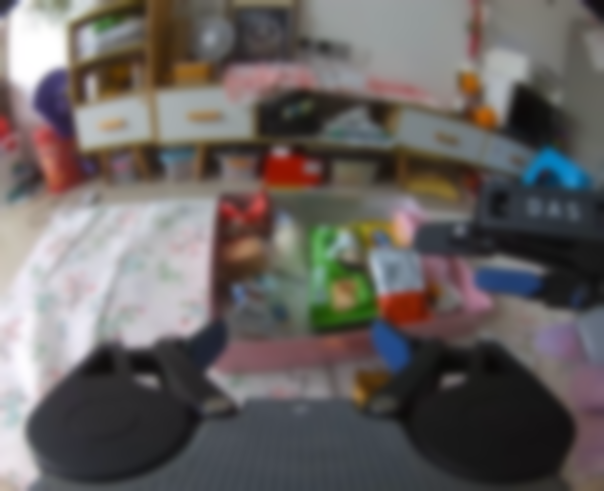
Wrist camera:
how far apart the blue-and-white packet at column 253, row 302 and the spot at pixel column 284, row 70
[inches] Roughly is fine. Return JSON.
{"answer_in": 38}
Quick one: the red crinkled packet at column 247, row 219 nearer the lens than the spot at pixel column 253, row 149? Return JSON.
{"answer": true}
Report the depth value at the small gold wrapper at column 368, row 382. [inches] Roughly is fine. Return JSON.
{"answer_in": 8}
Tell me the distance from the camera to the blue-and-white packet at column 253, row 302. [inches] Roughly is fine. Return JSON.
{"answer_in": 7}
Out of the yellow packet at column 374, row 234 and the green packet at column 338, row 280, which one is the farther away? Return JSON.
{"answer": "yellow packet"}
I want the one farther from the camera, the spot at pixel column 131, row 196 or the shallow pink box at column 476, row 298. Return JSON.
{"answer": "spot at pixel column 131, row 196"}
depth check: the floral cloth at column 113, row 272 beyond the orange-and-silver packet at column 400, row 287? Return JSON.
{"answer": true}
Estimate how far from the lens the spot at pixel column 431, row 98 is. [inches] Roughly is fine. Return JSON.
{"answer_in": 36}
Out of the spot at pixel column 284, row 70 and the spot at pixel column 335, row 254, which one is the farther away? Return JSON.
{"answer": "spot at pixel column 284, row 70"}
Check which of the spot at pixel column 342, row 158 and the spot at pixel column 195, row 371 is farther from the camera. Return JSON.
{"answer": "spot at pixel column 342, row 158"}
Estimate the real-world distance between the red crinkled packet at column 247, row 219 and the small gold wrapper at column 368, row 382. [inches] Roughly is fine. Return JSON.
{"answer_in": 8}
